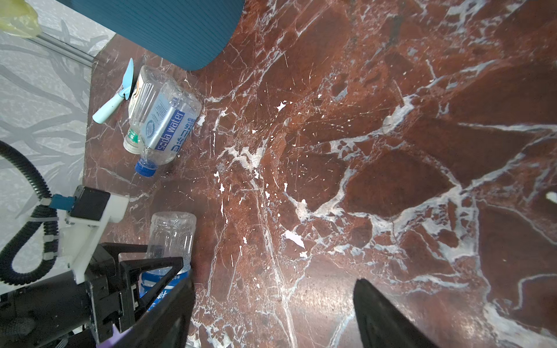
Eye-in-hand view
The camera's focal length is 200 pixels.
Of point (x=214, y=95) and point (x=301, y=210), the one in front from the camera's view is point (x=301, y=210).
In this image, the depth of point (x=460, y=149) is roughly 0.164 m.
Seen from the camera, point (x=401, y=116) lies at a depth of 0.188 m.
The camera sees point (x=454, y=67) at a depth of 0.171 m.
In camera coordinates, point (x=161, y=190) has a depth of 0.382 m.
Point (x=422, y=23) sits 0.187 m from the camera.
